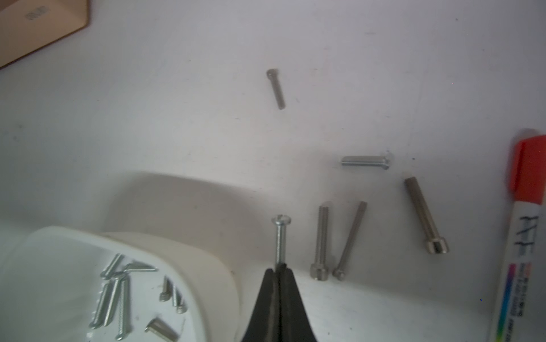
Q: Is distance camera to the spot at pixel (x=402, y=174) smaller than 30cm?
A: yes
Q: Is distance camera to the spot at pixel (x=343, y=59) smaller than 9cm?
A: no
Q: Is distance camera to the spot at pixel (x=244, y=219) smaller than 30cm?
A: yes
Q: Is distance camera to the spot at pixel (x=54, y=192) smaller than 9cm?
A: no
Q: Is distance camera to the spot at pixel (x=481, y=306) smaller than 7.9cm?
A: no
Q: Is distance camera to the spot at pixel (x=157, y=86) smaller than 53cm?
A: yes
